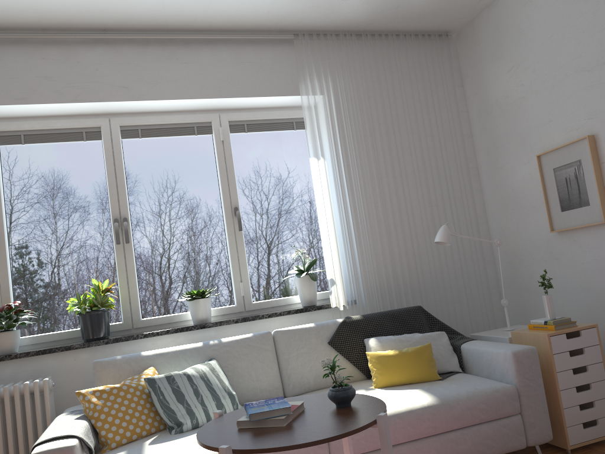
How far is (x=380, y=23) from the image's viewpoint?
3.87 meters

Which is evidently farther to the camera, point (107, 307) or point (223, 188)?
point (223, 188)

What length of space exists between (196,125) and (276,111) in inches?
24.1

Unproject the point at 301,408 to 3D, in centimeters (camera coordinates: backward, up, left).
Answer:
(-178, -58, 0)

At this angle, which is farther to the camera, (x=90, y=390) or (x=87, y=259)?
(x=87, y=259)

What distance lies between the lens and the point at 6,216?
3.39 m

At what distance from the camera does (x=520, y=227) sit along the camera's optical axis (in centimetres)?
378

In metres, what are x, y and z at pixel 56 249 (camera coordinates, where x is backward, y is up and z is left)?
(-3.45, -0.09, 1.62)

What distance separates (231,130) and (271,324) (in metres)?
1.45

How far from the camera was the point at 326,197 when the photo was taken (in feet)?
12.0

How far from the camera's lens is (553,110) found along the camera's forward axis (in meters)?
3.36

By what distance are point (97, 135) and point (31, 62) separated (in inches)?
23.0

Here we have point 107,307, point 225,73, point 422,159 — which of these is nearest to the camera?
point 107,307

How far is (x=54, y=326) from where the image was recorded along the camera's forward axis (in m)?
3.38

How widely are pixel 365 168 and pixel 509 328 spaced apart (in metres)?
1.47

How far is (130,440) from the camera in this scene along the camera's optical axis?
251cm

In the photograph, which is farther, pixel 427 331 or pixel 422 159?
pixel 422 159

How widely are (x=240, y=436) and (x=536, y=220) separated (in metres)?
2.82

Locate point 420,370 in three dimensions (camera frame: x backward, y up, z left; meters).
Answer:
(-2.88, -0.74, -0.65)

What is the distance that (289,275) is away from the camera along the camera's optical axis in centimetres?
387

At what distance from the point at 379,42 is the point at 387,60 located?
14 cm

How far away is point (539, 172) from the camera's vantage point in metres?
3.47

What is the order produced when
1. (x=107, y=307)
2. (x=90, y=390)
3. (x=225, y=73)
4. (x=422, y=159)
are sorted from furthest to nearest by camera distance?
(x=422, y=159) → (x=225, y=73) → (x=107, y=307) → (x=90, y=390)
